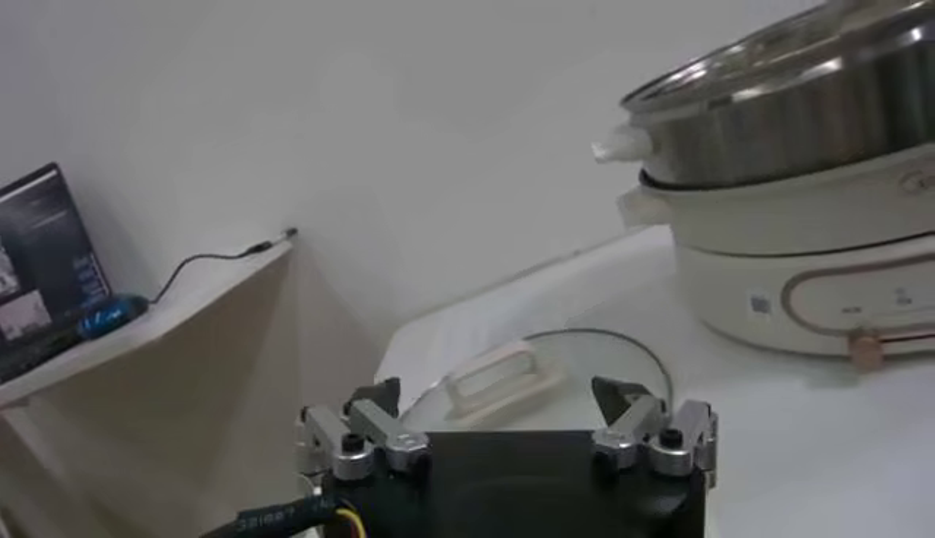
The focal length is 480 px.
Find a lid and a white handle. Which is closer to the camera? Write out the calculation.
Lid: pixel (520, 388), depth ≈ 43.7 cm
White handle: pixel (628, 146), depth ≈ 39.3 cm
Compare the depths: 39.3 < 43.7
Answer: white handle
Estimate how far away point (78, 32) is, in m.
0.695
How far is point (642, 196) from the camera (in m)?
0.426
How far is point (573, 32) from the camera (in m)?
0.666
